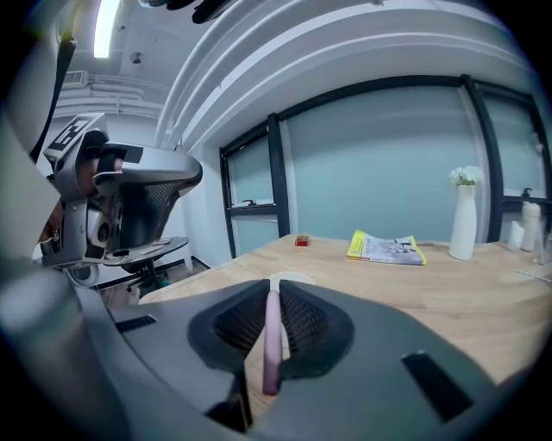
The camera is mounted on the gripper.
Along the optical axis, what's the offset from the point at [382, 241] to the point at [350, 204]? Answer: Roughly 387 millimeters
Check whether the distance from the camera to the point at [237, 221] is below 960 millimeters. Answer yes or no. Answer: No
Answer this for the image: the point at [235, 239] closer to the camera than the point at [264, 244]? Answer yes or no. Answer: No
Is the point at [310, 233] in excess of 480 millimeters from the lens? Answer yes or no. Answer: Yes
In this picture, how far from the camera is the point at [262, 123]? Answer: Roughly 1081 millimeters
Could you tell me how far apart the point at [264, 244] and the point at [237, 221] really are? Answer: Roughly 492 millimeters
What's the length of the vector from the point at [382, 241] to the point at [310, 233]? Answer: Roughly 622 millimeters
